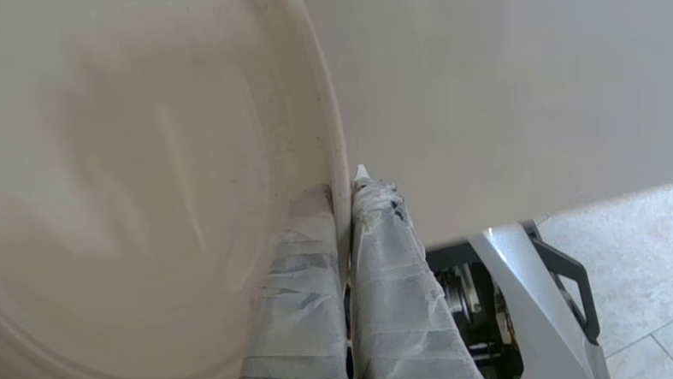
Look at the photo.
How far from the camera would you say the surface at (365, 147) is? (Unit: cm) about 23.2 centimetres
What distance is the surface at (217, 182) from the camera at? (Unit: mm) about 181 millimetres
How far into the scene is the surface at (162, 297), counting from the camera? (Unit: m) about 0.197 metres
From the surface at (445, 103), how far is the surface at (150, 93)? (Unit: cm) about 11.2 centimetres
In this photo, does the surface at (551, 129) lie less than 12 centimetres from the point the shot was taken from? nope
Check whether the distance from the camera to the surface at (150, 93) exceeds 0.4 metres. nope
